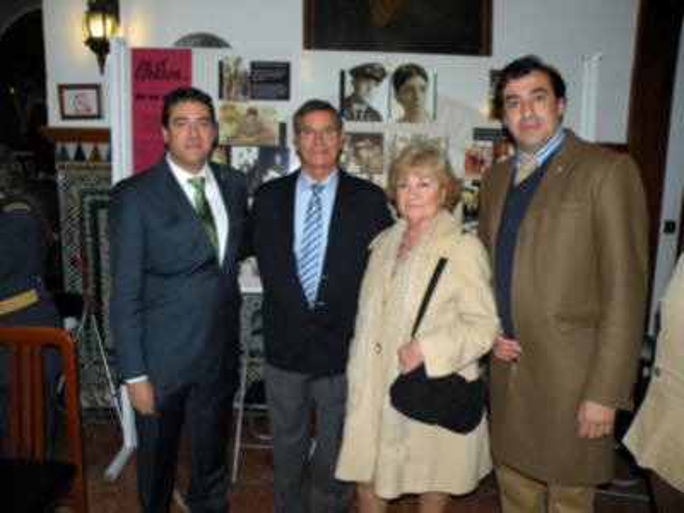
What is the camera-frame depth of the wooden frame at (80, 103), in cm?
311.2
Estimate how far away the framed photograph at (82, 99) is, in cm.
311.2
